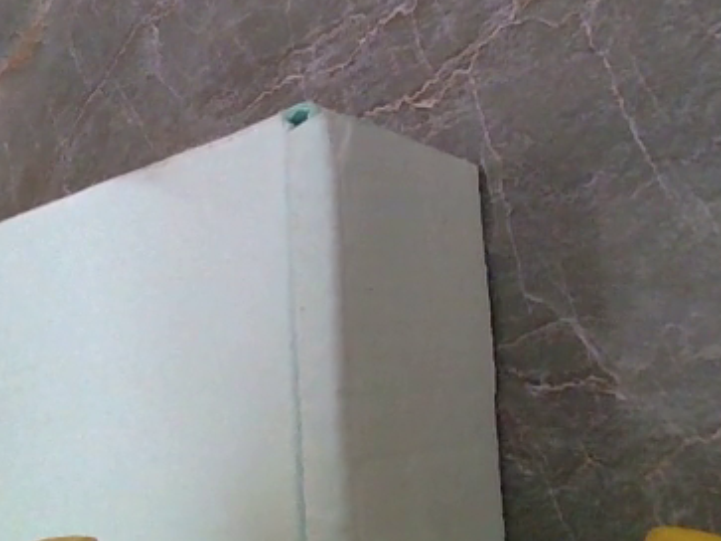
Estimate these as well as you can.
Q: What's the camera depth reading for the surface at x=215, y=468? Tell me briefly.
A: Close to 107 mm.
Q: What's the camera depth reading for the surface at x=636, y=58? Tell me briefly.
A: Close to 115 mm.
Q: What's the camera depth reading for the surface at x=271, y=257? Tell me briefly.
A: Close to 103 mm.
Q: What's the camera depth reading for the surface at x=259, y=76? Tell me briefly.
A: Close to 170 mm.
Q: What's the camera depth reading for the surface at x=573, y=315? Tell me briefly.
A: Close to 118 mm.
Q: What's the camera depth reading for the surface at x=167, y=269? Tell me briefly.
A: Close to 117 mm.
